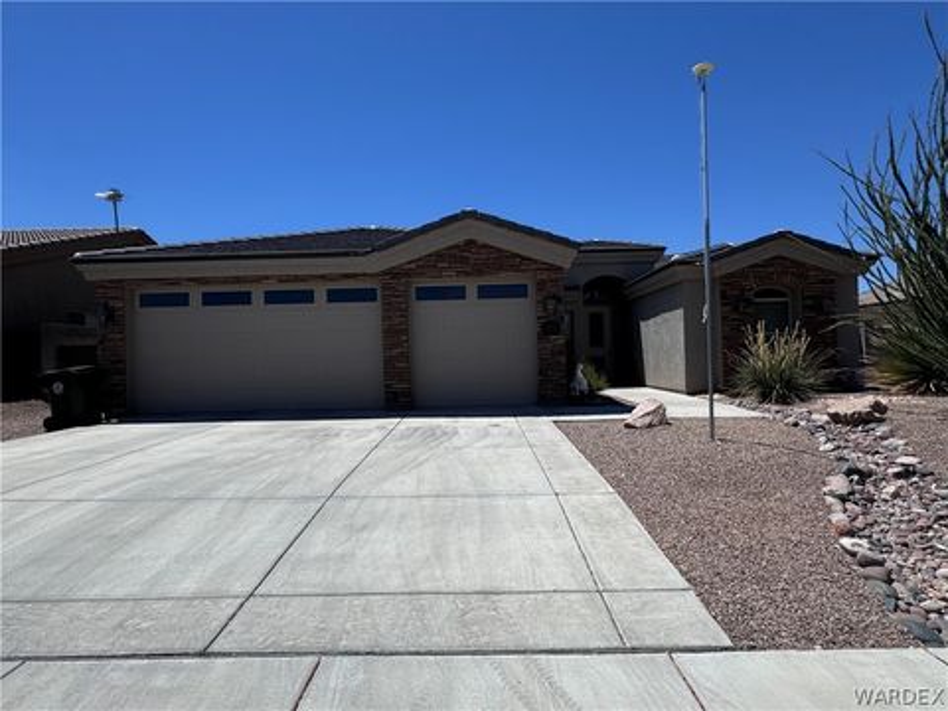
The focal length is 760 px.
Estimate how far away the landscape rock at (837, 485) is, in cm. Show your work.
Opposite edges: (823, 487), (852, 487)
True size ≈ 27.6 cm
Apparent size = 852 − 823 = 29 px
Distance from the camera = focal length × true size / apparent size = 760 × 27.6 / 29 = 723.3 cm
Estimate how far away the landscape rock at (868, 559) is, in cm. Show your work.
Opposite edges: (855, 559), (884, 558)
True size ≈ 20.1 cm
Apparent size = √((884 − 855)² + (559 − 558)²) = 29 px
Distance from the camera = focal length × true size / apparent size = 760 × 20.1 / 29 = 526.8 cm
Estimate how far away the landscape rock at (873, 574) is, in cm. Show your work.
Opposite edges: (860, 571), (891, 575)
True size ≈ 21.1 cm
Apparent size = √((891 − 860)² + (575 − 571)²) = 31 px
Distance from the camera = focal length × true size / apparent size = 760 × 21.1 / 31 = 517.3 cm
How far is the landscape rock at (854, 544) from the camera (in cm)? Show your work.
Opposite edges: (838, 542), (870, 546)
True size ≈ 23.6 cm
Apparent size = √((870 − 838)² + (546 − 542)²) = 32 px
Distance from the camera = focal length × true size / apparent size = 760 × 23.6 / 32 = 560.5 cm
